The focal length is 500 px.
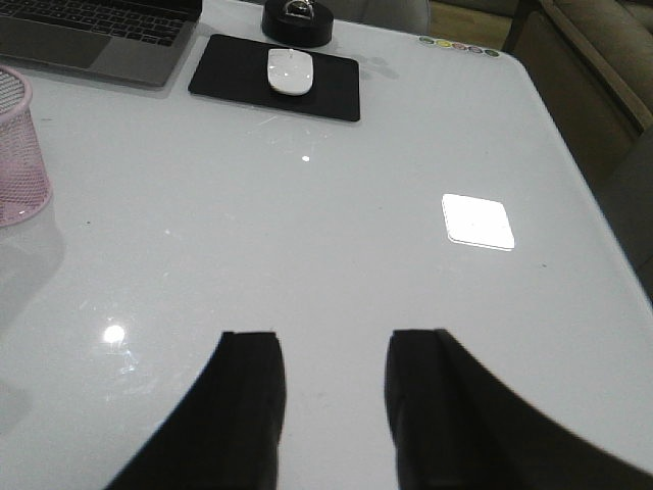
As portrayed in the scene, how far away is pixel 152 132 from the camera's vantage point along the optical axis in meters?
0.53

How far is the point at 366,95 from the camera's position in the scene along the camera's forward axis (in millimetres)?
662

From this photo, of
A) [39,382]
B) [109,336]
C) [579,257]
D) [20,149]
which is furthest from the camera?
[579,257]

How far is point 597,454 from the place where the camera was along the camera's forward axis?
66 millimetres

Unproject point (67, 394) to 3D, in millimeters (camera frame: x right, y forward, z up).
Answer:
(-164, 325, -103)

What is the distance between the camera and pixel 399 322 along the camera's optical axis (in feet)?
1.35

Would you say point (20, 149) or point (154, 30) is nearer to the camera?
point (20, 149)

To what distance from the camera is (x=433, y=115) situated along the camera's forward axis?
2.153 feet

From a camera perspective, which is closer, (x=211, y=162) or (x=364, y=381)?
(x=364, y=381)

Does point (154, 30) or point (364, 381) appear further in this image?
point (154, 30)

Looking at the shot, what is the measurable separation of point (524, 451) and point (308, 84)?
23.23 inches

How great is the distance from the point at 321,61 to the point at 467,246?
0.36 m

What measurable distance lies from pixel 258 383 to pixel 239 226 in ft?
1.24

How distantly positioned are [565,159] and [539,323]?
0.29 metres

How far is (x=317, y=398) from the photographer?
1.159ft

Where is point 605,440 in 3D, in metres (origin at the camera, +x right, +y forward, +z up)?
(0.207, 0.371, -0.152)

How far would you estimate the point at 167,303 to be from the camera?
15.16 inches

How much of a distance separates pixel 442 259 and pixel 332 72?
1.112 feet

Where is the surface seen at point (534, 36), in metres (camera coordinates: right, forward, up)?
(0.614, 1.477, 0.574)

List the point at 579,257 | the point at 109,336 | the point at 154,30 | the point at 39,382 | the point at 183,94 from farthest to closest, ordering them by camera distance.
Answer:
the point at 154,30
the point at 183,94
the point at 579,257
the point at 109,336
the point at 39,382

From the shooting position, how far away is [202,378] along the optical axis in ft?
0.29

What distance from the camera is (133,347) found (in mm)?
355

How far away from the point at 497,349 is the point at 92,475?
303 millimetres
